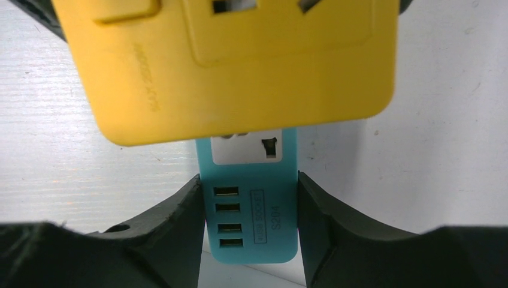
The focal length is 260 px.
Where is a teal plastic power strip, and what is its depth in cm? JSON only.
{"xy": [249, 190], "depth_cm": 12.5}
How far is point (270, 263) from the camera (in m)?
0.136
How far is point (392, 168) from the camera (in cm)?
15.5
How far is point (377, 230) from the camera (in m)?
0.066
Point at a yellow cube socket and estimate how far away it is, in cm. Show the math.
Position in the image: (198, 68)
Opposite edges: (79, 72), (394, 72)
Apparent size = 394 − 79 = 315 px
True size ≈ 7.1 cm
Distance from the camera = focal length × true size ÷ apparent size = 260 × 7.1 ÷ 315 = 5.9 cm
